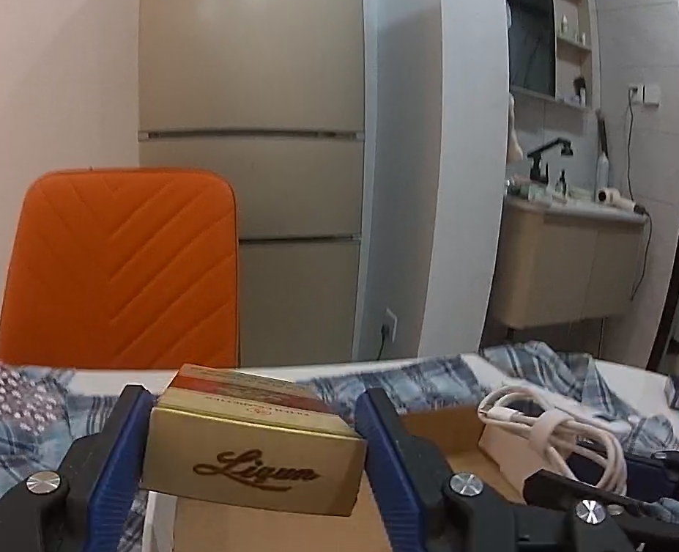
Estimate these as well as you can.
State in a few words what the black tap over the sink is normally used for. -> Running water for washing
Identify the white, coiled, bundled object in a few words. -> A white cable
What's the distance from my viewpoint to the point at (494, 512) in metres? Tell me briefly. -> About 0.069 meters from the camera.
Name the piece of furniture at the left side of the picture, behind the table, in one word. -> Chair
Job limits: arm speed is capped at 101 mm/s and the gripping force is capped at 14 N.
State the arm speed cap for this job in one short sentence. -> The arm speed is capped at 101 mm/s.
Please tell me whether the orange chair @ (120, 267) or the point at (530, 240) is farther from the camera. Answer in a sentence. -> I'd go with the point at (530, 240).
